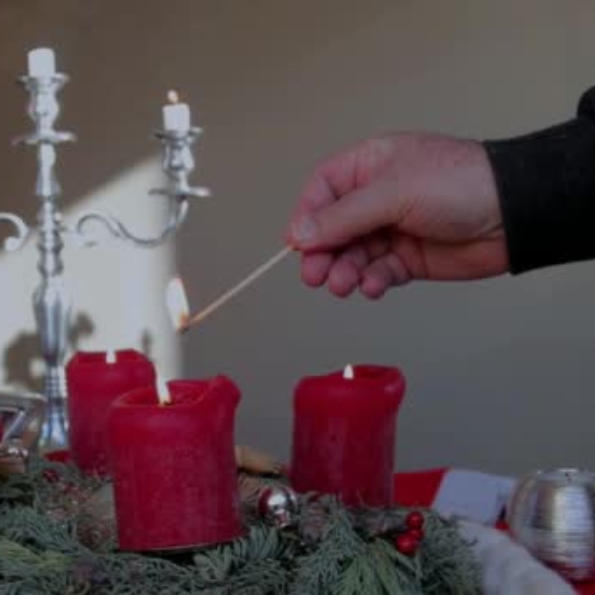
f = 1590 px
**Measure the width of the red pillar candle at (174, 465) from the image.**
About 6.2 cm.

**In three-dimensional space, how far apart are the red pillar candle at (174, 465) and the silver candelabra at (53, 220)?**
Estimated: 49.7 cm.

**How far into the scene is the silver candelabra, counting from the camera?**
Approximately 125.1 cm.

